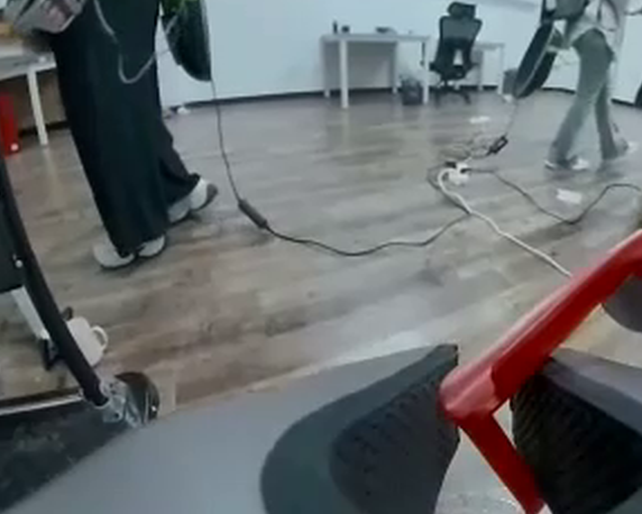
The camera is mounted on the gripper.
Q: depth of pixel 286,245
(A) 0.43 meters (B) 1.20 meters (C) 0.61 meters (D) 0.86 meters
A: B
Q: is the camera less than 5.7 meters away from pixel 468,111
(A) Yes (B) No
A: A
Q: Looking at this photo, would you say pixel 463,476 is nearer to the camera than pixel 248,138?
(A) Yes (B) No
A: A
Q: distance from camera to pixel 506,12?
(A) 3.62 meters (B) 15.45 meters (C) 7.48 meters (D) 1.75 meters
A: A
